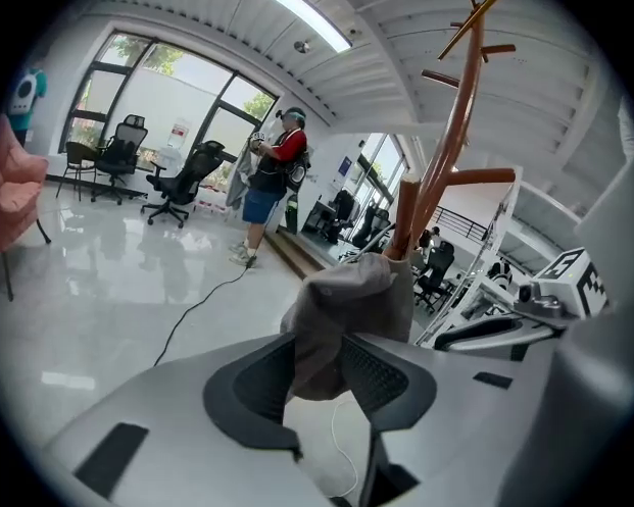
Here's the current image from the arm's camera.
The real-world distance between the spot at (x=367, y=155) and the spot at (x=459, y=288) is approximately 462 centimetres.
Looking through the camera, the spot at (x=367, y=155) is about 426 centimetres away.
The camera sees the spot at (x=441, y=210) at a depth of 576 centimetres.
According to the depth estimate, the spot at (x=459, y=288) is 121 centimetres from the camera.
